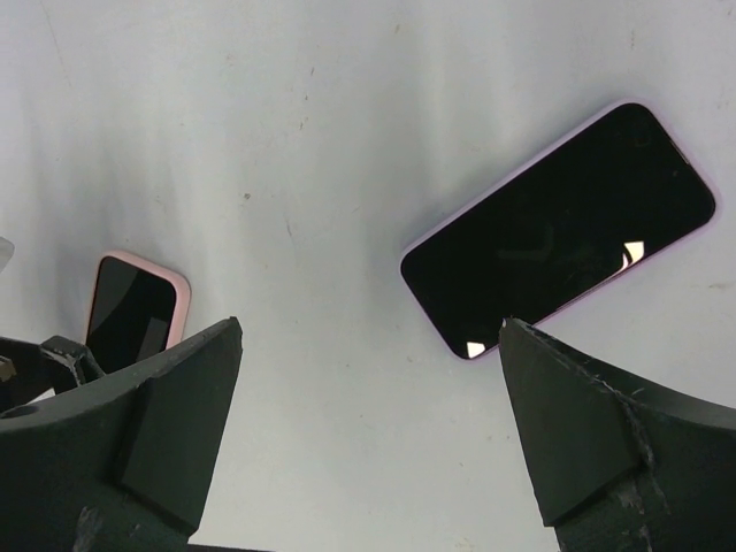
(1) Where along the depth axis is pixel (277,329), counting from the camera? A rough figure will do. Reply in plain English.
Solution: Around 11 in.
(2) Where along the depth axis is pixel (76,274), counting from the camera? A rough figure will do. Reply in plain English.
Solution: Around 13 in.
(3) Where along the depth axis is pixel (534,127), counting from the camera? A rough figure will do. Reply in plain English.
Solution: Around 9 in.
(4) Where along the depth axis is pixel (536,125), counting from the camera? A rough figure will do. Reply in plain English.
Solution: Around 9 in.
